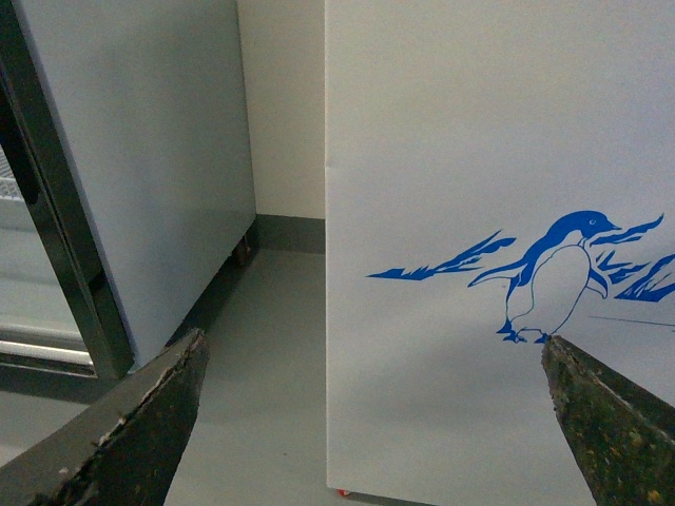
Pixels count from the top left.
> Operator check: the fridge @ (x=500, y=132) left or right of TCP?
right
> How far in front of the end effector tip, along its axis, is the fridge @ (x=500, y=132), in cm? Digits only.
21.8
